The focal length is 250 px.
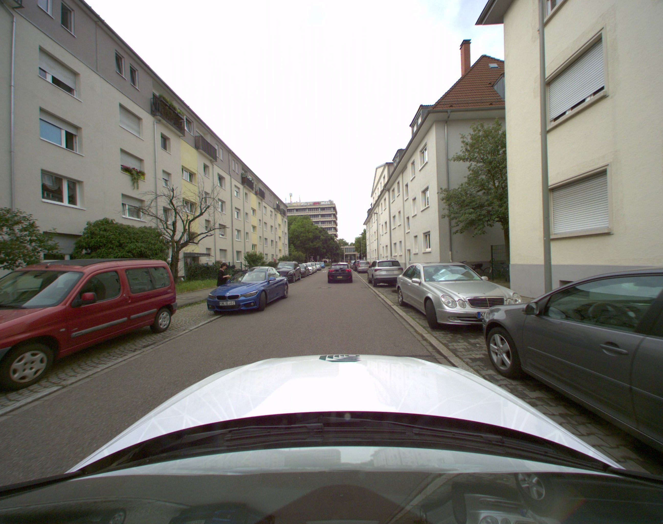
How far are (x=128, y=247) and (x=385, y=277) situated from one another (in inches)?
511

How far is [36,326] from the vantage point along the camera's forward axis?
345cm

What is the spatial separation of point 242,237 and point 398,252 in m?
20.4

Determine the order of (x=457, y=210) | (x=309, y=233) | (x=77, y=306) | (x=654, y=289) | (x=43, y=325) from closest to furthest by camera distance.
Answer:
(x=654, y=289) < (x=43, y=325) < (x=77, y=306) < (x=457, y=210) < (x=309, y=233)

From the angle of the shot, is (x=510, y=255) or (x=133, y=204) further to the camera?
(x=133, y=204)

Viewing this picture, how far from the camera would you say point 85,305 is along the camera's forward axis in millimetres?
4187

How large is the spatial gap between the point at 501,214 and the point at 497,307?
9.86 m

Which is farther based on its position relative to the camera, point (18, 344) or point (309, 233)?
point (309, 233)

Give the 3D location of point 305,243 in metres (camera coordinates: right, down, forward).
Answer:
(-9.64, -5.18, 78.17)

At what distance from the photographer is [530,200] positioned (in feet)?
25.8

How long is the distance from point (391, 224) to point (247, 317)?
2503 cm

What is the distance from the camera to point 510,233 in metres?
8.94

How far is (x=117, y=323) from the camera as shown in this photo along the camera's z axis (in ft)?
15.6

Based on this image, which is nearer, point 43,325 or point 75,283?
point 43,325

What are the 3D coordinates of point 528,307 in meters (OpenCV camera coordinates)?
(2.07, 0.50, 2.68)

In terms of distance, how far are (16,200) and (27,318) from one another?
11.4 meters

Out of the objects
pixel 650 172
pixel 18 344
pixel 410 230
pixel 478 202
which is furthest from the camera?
pixel 410 230

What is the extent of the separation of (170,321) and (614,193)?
36.0 ft

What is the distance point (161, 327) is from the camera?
6050 millimetres

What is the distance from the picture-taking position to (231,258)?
96.9ft

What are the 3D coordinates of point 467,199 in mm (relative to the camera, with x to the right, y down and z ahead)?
(6575, -3020, 12451)

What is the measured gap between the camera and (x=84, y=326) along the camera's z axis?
4.11 metres

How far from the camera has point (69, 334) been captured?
3.88 metres
